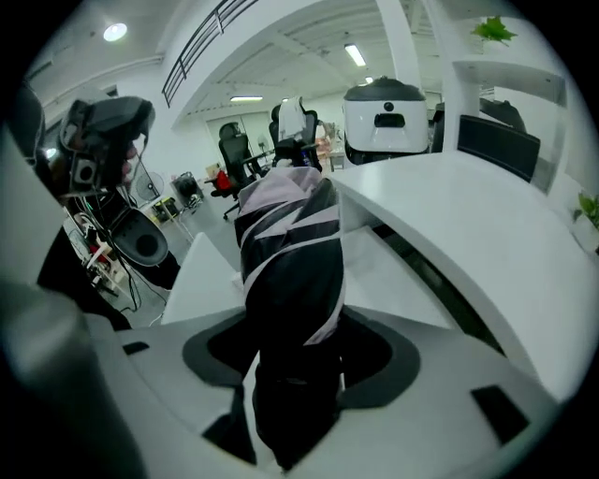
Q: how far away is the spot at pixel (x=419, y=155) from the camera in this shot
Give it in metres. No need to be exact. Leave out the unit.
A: 0.22
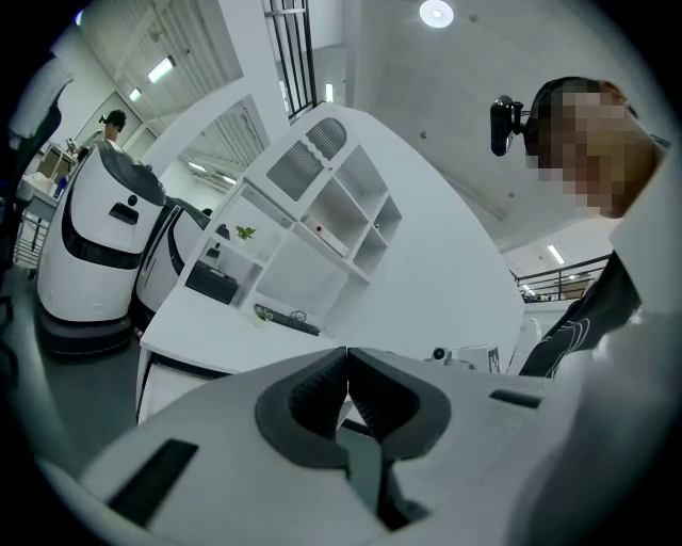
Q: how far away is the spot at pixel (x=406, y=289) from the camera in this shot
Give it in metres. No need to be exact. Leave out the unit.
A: 1.34
